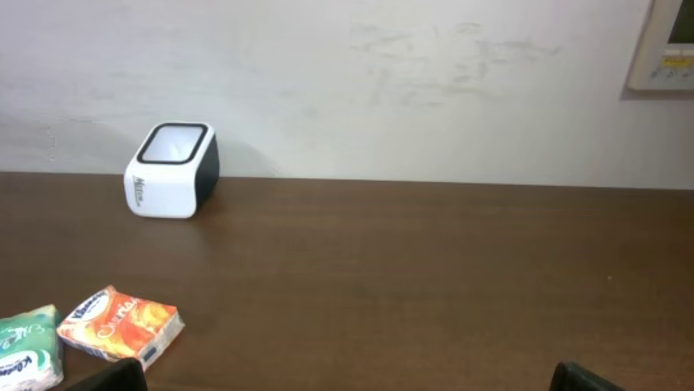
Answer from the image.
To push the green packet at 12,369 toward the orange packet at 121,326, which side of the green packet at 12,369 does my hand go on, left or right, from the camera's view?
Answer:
left
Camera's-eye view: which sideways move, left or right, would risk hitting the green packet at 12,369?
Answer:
left
